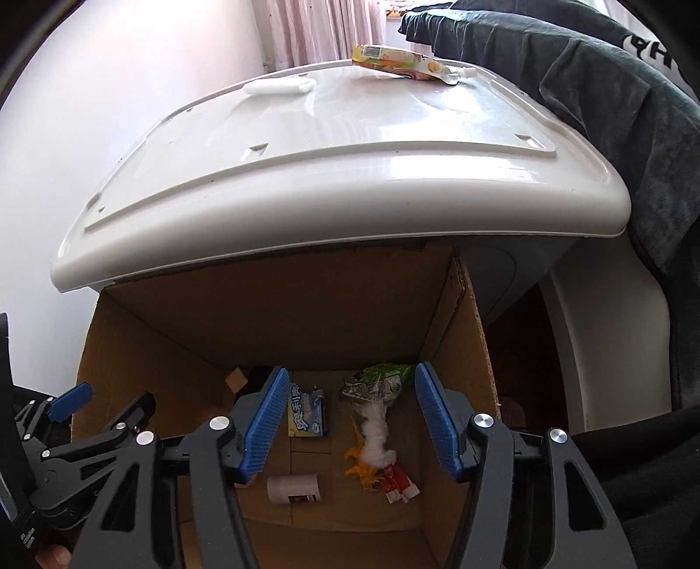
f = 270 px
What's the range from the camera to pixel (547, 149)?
5.8 inches
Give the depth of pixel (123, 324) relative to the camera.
9.0 inches
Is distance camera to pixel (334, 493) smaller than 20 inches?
Yes
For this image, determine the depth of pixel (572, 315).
11.1 inches
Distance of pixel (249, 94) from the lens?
11.1 inches
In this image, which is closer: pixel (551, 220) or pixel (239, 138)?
Pixel (551, 220)
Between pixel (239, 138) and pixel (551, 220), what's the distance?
10.2 inches
